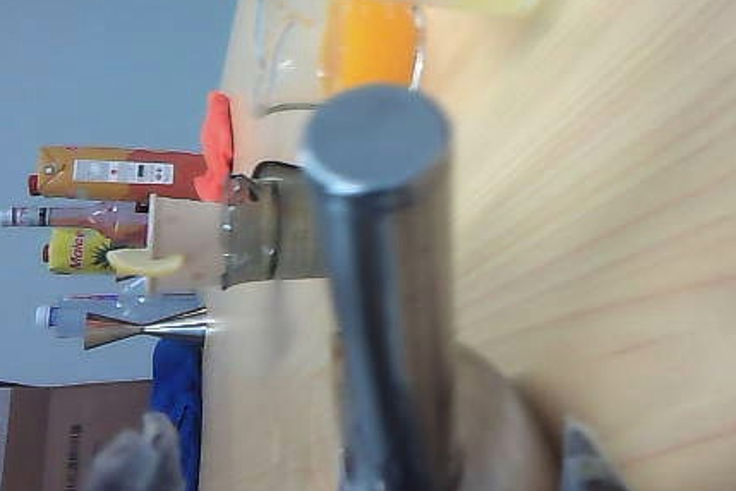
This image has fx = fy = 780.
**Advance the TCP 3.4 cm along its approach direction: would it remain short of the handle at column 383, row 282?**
Nope.

